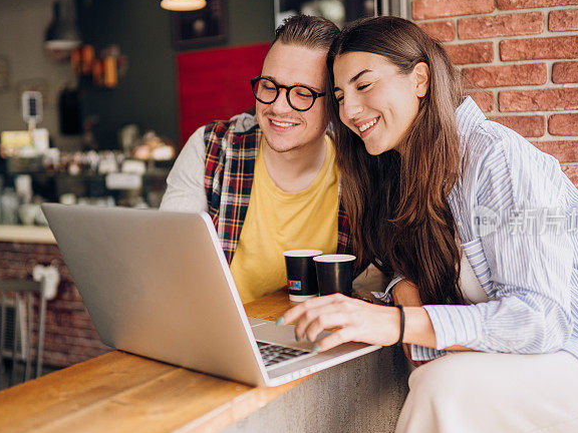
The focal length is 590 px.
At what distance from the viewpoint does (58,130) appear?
6.54 metres

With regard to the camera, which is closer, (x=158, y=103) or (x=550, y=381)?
(x=550, y=381)

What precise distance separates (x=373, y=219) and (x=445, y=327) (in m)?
0.52

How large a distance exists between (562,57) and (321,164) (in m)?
0.84

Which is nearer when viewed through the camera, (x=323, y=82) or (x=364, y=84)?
(x=364, y=84)

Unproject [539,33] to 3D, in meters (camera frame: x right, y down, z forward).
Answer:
(0.80, -0.59, 1.89)

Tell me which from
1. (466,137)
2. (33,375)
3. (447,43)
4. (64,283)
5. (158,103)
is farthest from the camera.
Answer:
(158,103)

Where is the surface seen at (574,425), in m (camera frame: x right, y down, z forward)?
(0.53, 0.39, 1.08)

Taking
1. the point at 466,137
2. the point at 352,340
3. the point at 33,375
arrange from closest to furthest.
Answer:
1. the point at 352,340
2. the point at 466,137
3. the point at 33,375

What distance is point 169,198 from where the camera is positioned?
189cm

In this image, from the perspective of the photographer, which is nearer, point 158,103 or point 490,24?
point 490,24

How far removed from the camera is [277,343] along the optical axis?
1.16m

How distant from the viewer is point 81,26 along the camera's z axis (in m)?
6.35

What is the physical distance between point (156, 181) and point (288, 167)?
8.41 ft

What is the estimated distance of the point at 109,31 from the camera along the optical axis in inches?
242

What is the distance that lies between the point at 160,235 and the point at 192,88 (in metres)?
4.97

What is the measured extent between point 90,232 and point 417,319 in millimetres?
610

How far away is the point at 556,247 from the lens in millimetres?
1098

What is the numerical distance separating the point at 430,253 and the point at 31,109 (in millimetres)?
4079

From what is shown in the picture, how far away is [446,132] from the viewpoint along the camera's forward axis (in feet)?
4.21

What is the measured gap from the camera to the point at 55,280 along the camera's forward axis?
12.8 feet

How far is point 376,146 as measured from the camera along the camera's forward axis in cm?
139

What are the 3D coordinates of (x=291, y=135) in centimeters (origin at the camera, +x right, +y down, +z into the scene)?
(1, -23, 170)
